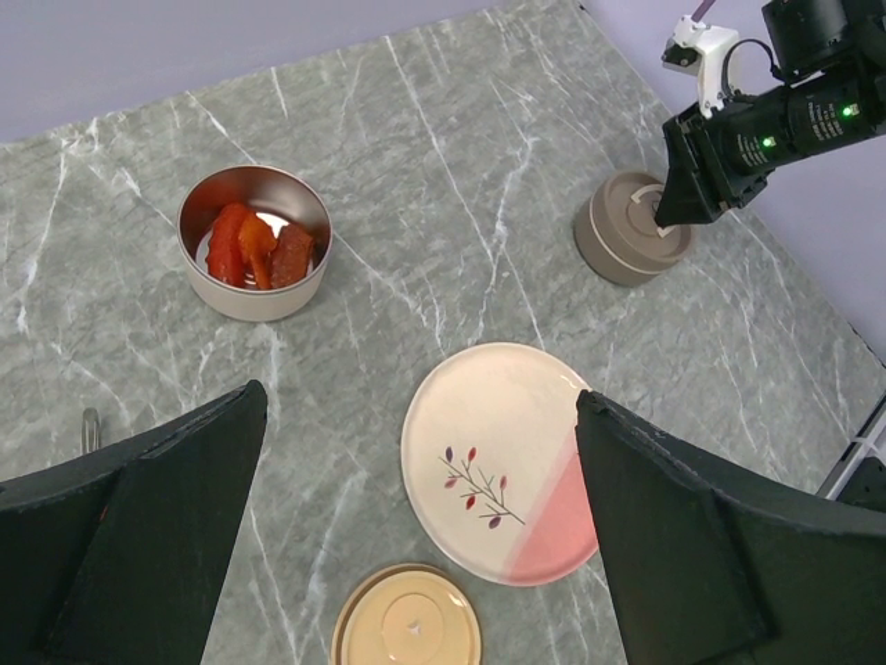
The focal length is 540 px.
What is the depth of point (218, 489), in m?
0.12
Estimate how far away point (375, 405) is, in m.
0.46
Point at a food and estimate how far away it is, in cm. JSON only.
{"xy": [291, 262], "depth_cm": 45.4}
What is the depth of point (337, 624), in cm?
38.9
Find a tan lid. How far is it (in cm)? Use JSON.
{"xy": [407, 615], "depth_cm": 40.0}
